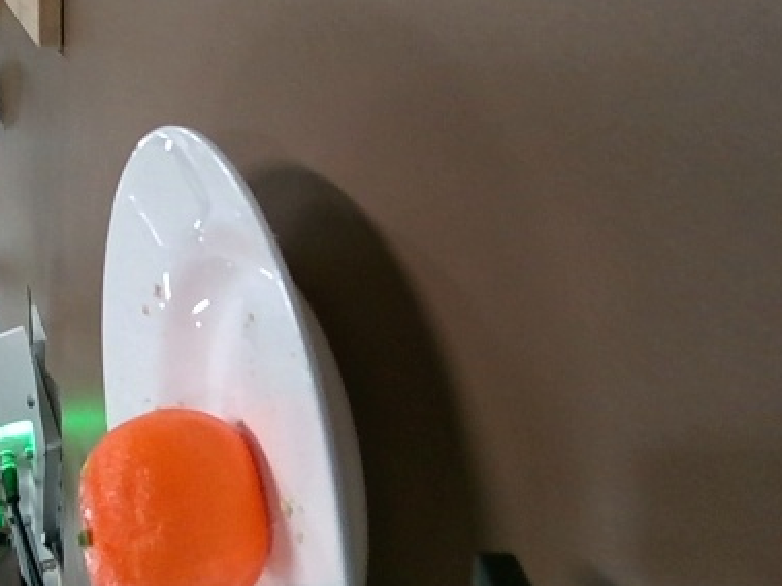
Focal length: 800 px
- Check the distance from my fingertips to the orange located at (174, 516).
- 3.7 inches.
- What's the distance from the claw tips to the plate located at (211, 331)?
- My estimate: 5.9 inches.
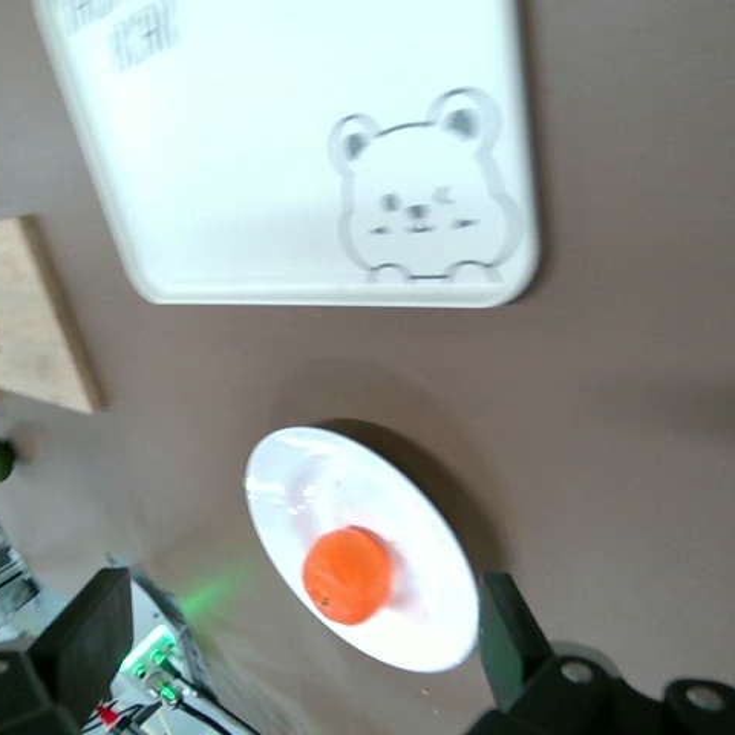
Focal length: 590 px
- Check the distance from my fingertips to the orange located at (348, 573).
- 11.9 inches.
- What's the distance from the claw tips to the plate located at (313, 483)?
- My estimate: 13.4 inches.
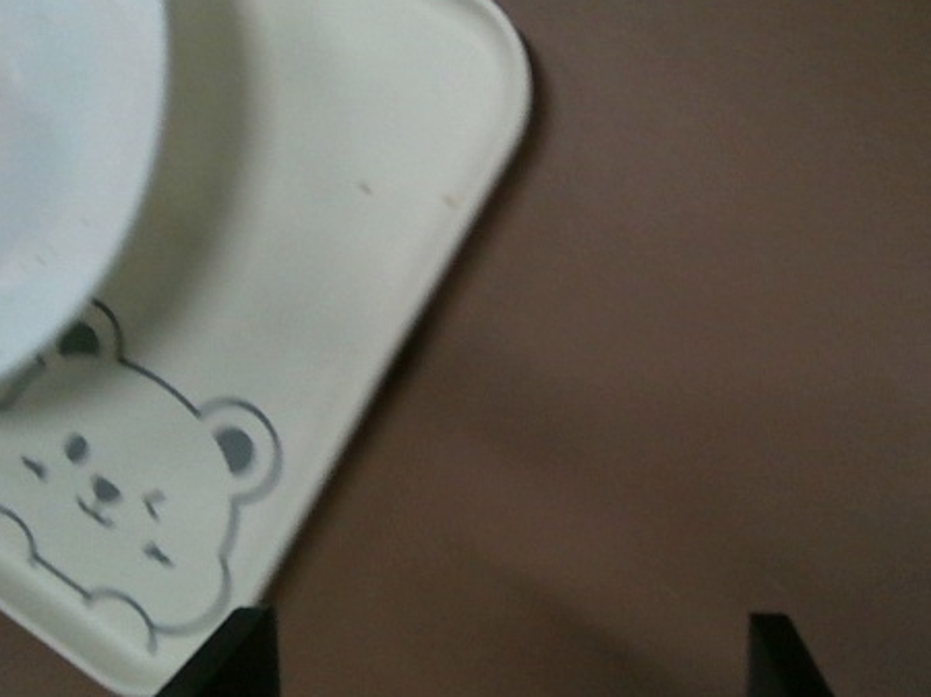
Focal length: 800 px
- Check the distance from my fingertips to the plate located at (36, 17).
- 10.6 inches.
